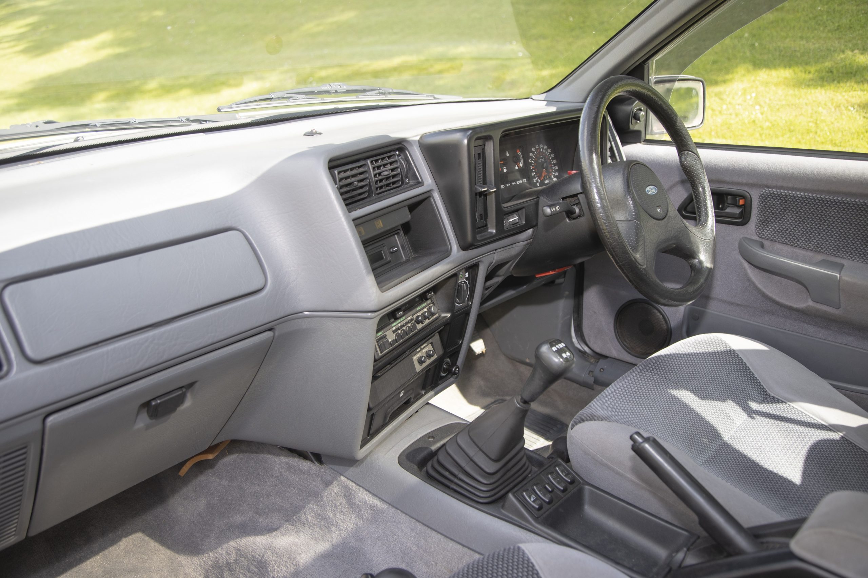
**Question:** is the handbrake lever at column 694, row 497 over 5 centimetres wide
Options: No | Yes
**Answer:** No

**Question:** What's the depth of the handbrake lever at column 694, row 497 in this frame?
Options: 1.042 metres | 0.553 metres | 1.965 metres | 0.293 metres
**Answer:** 1.042 metres

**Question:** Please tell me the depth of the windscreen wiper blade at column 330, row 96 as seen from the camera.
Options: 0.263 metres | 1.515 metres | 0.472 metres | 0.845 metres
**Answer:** 1.515 metres

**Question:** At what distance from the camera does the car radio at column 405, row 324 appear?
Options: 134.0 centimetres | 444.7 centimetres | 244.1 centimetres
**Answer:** 134.0 centimetres

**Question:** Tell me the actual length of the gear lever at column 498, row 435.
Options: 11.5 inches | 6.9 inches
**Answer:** 11.5 inches

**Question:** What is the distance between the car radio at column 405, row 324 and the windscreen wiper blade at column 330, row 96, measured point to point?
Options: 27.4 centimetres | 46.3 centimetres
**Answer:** 46.3 centimetres

